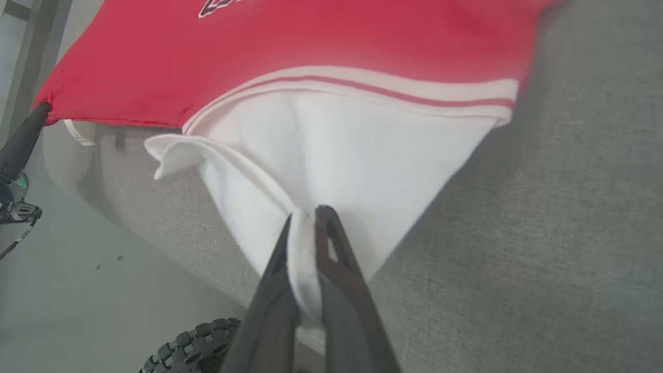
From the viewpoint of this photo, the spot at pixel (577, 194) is 13 centimetres away.
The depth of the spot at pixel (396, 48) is 15 centimetres.
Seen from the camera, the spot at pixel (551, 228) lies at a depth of 13 centimetres.
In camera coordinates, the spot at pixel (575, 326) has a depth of 13 centimetres.
